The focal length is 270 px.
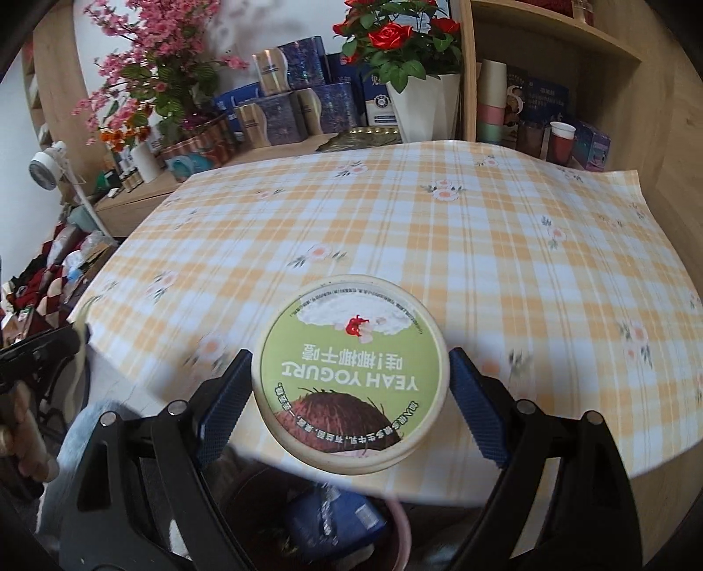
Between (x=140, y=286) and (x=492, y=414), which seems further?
(x=140, y=286)

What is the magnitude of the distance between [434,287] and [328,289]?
0.170 metres

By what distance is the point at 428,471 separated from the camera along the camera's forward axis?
15.1 centimetres

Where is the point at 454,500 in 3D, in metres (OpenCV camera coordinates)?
(0.071, 0.152, 0.132)

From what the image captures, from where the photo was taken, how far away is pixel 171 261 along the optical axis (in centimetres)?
37.0

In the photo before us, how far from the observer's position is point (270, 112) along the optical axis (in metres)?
0.675

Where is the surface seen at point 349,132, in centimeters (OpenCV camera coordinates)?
(-0.6, -44.3, 71.8)

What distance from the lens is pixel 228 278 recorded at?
31.6cm

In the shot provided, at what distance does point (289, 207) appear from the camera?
40.8 cm

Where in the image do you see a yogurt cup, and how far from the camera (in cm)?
(350, 373), 9.8 cm

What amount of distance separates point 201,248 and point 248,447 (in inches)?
12.33

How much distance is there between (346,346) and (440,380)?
0.039 meters

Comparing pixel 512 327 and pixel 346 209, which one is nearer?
pixel 512 327

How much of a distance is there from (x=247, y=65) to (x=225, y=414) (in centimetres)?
96.7

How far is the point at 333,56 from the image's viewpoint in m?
0.585

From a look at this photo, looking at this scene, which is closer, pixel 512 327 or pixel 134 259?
pixel 512 327

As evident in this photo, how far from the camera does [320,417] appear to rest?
0.291 ft

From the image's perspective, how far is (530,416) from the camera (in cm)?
6.4
